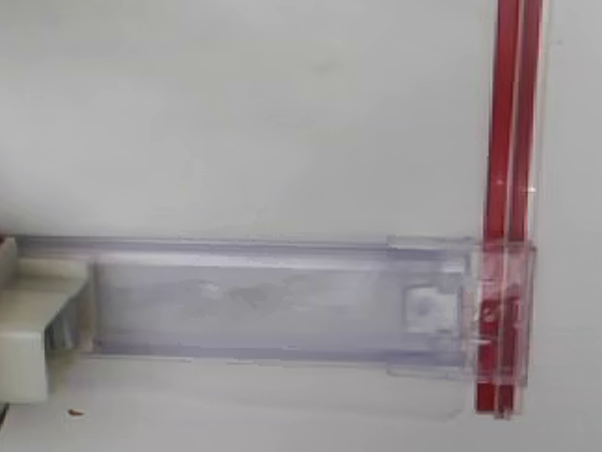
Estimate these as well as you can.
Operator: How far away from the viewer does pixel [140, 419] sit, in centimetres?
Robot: ~25.8 cm
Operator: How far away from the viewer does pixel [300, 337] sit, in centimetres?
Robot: ~24.4 cm
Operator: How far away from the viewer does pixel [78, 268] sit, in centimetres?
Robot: ~24.1 cm
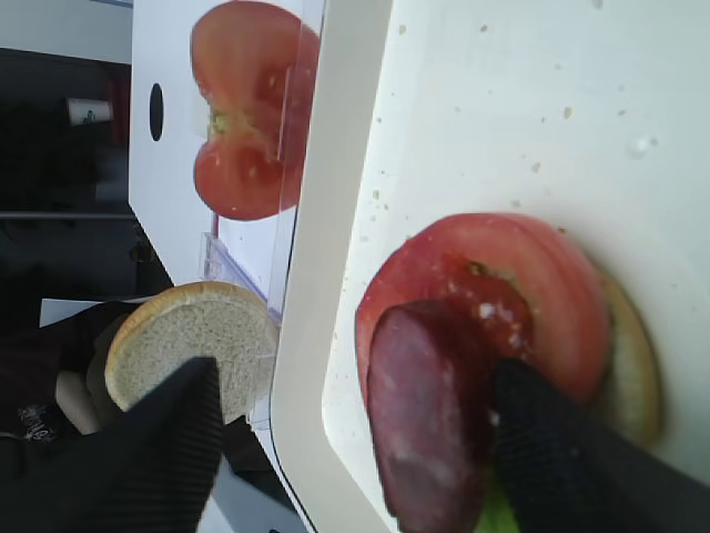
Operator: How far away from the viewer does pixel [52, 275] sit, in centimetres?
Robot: ~341.5 cm
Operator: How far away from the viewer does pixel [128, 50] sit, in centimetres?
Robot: ~146.5 cm
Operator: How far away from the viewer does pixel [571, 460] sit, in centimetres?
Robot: ~7.8 cm
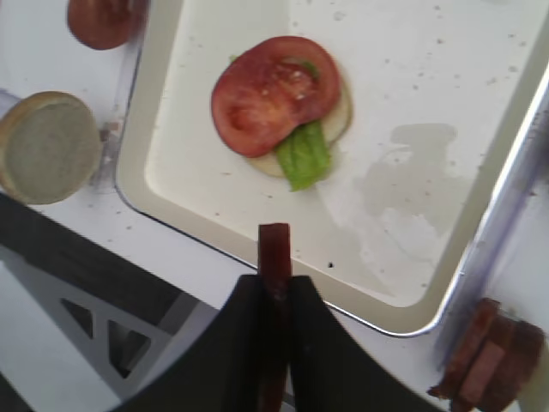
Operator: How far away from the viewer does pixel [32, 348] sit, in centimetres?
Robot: ~42.4 cm
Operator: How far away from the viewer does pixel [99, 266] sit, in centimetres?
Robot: ~127.4 cm
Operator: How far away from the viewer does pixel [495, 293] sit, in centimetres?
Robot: ~27.0 cm
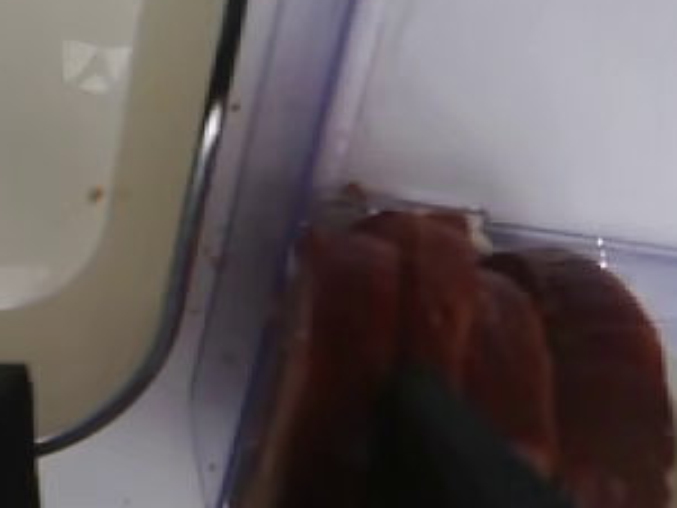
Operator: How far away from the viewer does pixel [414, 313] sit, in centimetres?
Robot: ~12.8 cm
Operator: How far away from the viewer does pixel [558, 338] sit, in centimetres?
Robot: ~14.2 cm
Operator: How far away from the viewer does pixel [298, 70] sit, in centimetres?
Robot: ~16.2 cm
